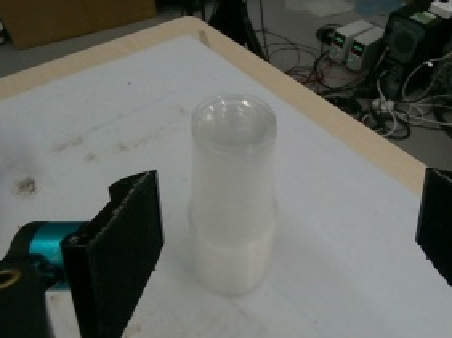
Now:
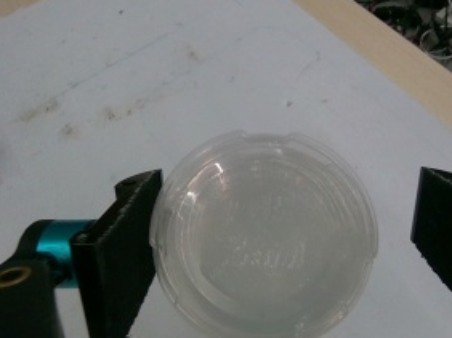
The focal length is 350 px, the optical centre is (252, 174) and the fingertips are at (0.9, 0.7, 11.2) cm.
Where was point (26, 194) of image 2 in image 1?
[58, 198]
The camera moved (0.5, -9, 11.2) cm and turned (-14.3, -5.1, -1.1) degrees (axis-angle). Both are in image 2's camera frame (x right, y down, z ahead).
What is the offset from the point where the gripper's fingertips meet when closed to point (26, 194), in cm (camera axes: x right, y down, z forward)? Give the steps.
In image 1: (58, 198)
Lens distortion: small
With the camera's turn undone = (58, 198) rotated by (14.3, 5.1, 1.1) degrees = (95, 107)
Parallax in y = 107 − 194 = -87 px
Pixels from centre = 107 − 174 = -67 px
Depth = (focal length × move down − pixels from centre × move ahead) / parallax = (350 × (-9) − (-67) × 11.2) / (-87) = (-3150 − (-750.4)) / (-87) = -2399.6 / (-87) = 27.6 cm
Right of the camera ≈ -18.0 cm
Down from the camera ≈ 1.6 cm
Offset = (right, down, depth) − fingertips = (-18.0, 1.6, 27.6) − (0.9, 0.7, 11.2) = (-18.9, 0.9, 16.4) cm
Between the fingers? no
